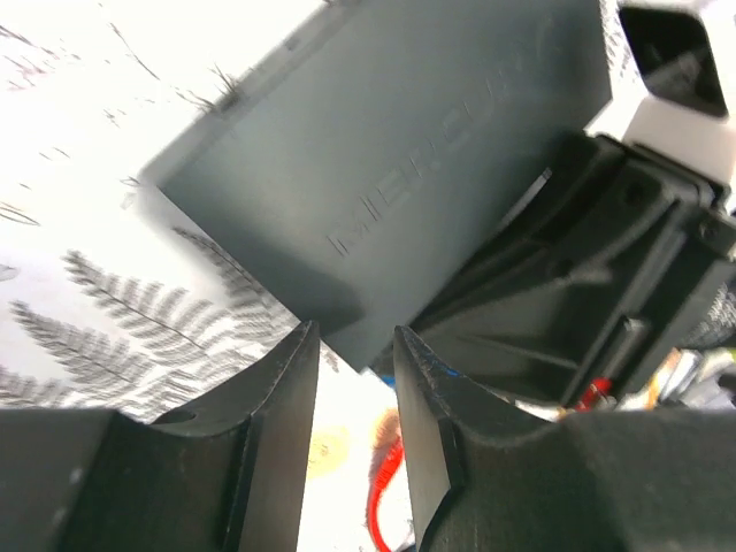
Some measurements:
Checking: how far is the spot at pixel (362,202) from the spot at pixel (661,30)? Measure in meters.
0.113

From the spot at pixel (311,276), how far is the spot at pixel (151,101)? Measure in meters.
0.066

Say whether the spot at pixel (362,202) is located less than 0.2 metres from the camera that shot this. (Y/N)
Y

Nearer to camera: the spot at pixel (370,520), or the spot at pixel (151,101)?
spot at pixel (151,101)

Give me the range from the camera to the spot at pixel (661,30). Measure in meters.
0.145

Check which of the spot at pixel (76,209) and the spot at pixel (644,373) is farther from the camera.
spot at pixel (644,373)

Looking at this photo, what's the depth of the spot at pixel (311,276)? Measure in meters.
0.141

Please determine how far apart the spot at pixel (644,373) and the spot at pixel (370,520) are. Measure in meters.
0.169

